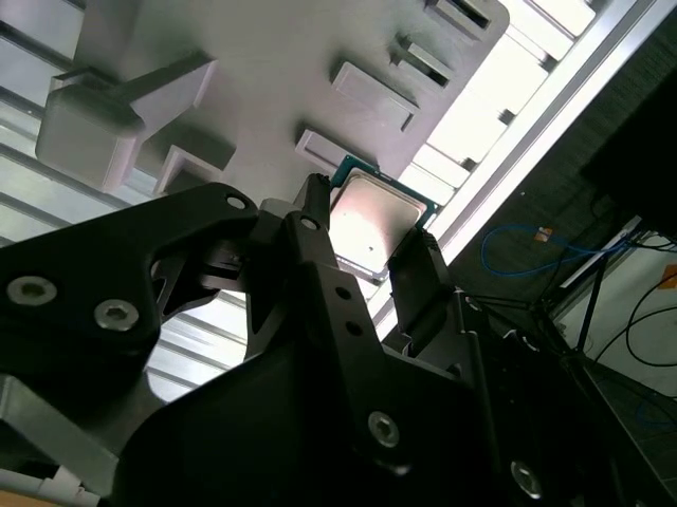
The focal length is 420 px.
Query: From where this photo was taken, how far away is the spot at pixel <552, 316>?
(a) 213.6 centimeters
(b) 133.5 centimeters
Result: b
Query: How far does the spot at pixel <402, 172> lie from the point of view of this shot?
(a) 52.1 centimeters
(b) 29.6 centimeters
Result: b
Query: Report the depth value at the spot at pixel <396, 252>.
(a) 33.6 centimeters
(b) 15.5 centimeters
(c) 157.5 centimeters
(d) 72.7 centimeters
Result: b
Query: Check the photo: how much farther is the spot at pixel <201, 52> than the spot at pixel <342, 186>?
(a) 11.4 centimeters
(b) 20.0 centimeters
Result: a
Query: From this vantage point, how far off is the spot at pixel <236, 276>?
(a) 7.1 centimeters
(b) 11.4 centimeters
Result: b
